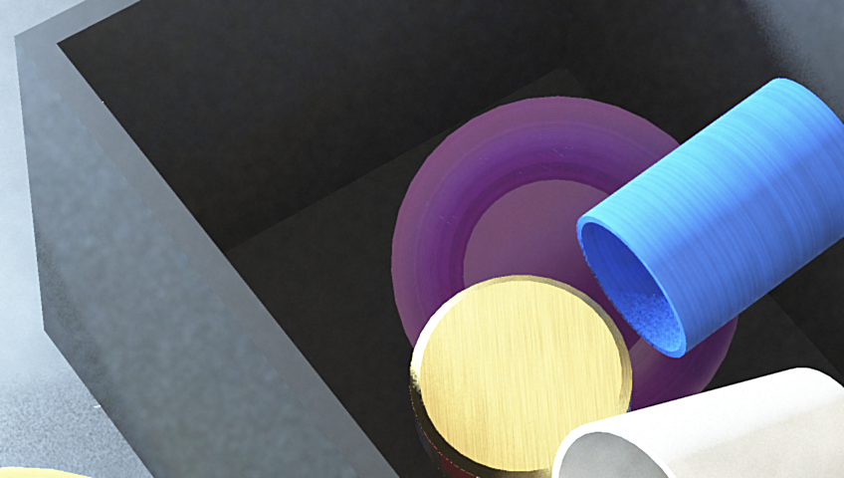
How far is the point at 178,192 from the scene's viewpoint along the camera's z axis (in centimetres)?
129.3

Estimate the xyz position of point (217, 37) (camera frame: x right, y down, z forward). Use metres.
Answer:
(-0.085, -0.084, 1.219)

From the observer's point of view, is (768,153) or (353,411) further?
(353,411)

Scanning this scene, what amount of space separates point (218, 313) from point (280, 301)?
24.7 centimetres

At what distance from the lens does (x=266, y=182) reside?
1.335 metres

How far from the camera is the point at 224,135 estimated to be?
128.1 cm

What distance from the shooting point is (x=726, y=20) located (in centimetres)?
127.3

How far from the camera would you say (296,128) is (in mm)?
1315

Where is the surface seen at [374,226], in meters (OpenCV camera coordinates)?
(-0.022, -0.006, 1.372)

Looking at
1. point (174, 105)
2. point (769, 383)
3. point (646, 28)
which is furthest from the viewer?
point (646, 28)

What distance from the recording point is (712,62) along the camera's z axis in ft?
4.272

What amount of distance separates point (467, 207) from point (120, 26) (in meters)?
0.179

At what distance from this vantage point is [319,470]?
1.087 meters

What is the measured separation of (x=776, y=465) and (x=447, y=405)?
133 mm

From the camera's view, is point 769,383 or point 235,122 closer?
point 769,383

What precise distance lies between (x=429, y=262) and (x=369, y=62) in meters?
0.116

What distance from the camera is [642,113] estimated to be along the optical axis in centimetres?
138.3
